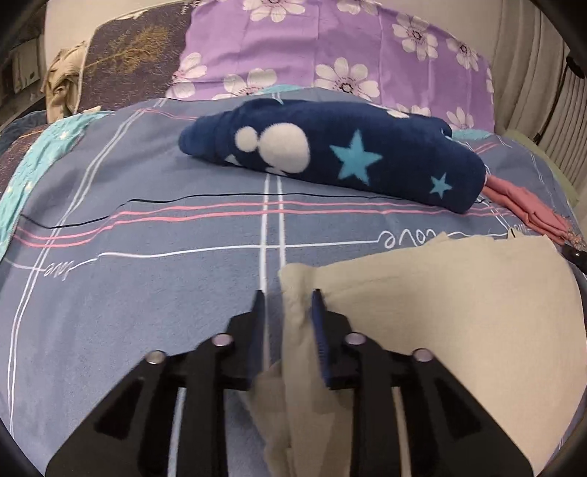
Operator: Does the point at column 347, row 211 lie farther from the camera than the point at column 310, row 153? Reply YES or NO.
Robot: NO.
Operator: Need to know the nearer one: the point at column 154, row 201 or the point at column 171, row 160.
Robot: Of the point at column 154, row 201 and the point at column 171, row 160, the shallower in depth is the point at column 154, row 201.
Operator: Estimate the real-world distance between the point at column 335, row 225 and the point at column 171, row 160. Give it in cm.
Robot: The 3D distance between the point at column 335, row 225 and the point at column 171, row 160 comes to 24.9 centimetres.
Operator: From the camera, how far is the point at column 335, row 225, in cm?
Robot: The depth of the point at column 335, row 225 is 17.8 centimetres.
